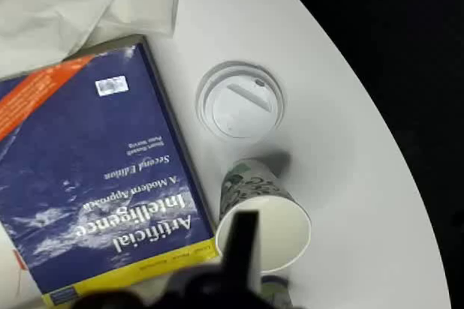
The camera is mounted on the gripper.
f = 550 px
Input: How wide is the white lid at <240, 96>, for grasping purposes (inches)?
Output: From the image, the width of the white lid at <240, 96> is estimated at 3.5 inches.
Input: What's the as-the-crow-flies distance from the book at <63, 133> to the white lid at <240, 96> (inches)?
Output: The real-world distance between the book at <63, 133> and the white lid at <240, 96> is approximately 6.7 inches.
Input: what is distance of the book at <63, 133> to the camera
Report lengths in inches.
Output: The estimated depth of the book at <63, 133> from the camera is 20.1 inches.
